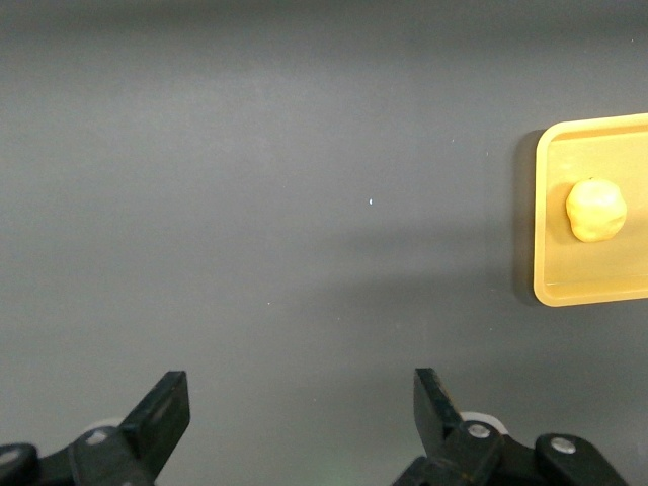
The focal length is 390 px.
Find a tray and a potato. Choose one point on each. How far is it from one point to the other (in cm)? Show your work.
Tray: pixel (546, 278), depth: about 59.2 cm
Potato: pixel (596, 210), depth: about 52.3 cm
Difference in the image plane: about 10.3 cm
Depth difference = 59.2 - 52.3 = 6.9 cm
Distance = sqrt(difference in the image plane^2 + depth difference^2) = sqrt(10.3^2 + 6.9^2) = 12.4 cm
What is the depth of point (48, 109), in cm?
54.1
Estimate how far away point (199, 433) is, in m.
0.65
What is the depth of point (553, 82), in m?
0.53
